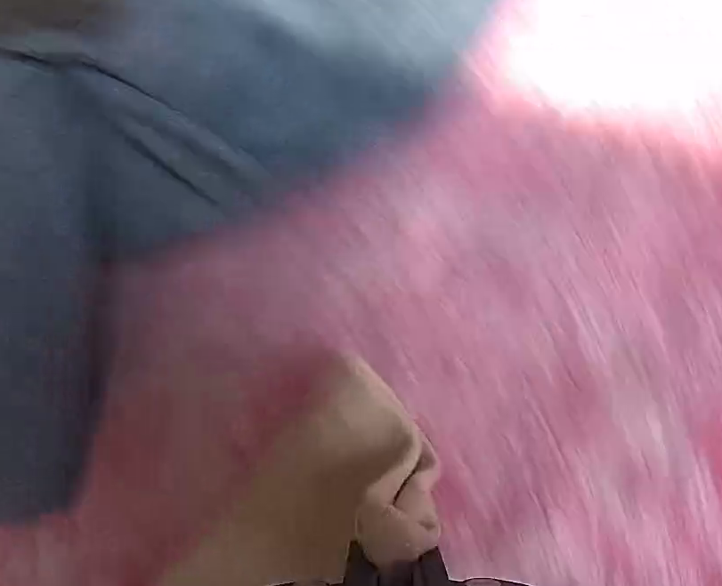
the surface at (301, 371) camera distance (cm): 26.4
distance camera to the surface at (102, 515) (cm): 30.9
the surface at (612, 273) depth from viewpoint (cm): 20.3
